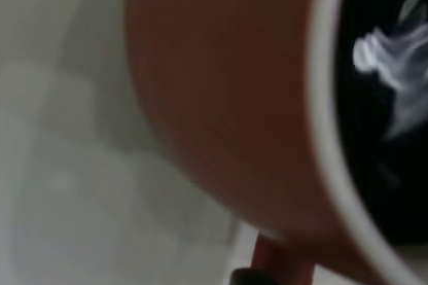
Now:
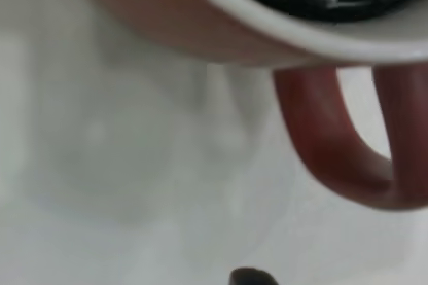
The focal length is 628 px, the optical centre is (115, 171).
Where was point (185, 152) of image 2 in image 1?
out of view
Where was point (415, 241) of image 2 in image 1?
out of view
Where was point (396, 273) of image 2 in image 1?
out of view
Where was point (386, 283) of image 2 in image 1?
out of view
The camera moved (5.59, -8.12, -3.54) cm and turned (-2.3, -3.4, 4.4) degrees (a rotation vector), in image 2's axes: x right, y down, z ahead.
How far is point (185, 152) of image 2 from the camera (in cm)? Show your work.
In image 1: out of view, so can't triangulate
Estimated depth: about 19.2 cm
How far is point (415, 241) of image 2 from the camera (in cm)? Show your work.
In image 1: out of view, so can't triangulate
Estimated depth: about 21.1 cm
